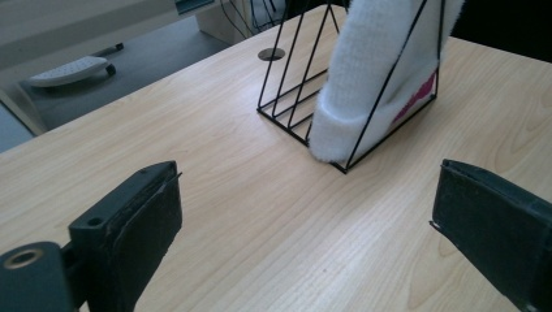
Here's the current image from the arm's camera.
Question: Depth comparison between the hat at 383,72 and pixel 128,222: which is farther?
Answer: hat at 383,72

Question: Give me the depth of pixel 350,255. I need it in mm. Roughly is fine. Number only.
Answer: 248

Question: Tell me the distance from the viewpoint to pixel 349,70. I need it in mm. Roughly is fine. Number only.
Answer: 245

Question: Not the pixel distance, the real one: how far is the hat at 383,72 from pixel 497,237, in mm? Roughly is fine. Number only.
Answer: 207

Question: how far behind pixel 497,237, depth-wise, is pixel 303,135, in mm? Roughly is fine. Number only.
Answer: 283

Question: Which one is deeper in the image, pixel 335,297 or pixel 457,99?
Answer: pixel 457,99

Question: How much distance lies between pixel 335,297 and pixel 303,135, point to point, in mm? Roughly is fine. Number only.
Answer: 190

